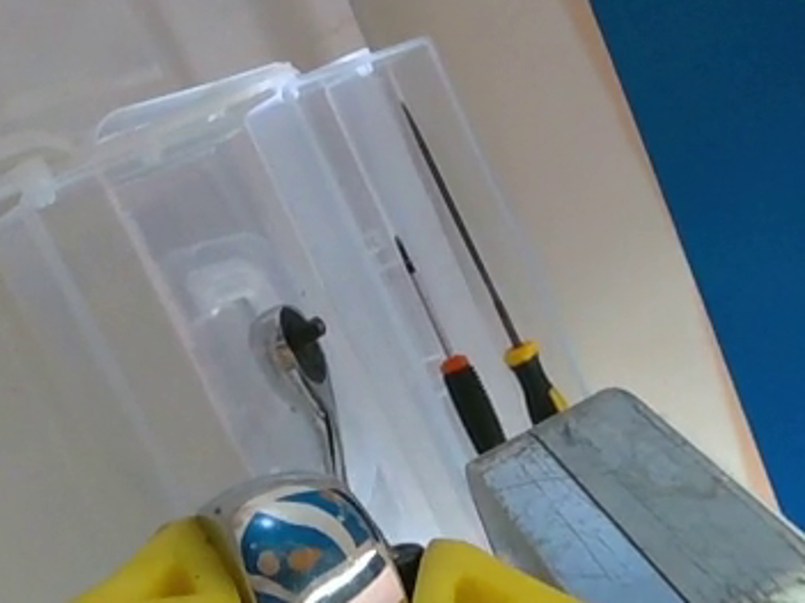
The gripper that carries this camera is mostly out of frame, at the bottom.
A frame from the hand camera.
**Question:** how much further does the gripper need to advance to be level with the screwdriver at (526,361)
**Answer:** about 0.258 meters

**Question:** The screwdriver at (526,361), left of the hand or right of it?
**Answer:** right

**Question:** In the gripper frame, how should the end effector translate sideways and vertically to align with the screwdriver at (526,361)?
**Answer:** right: 0.084 meters, down: 0.132 meters

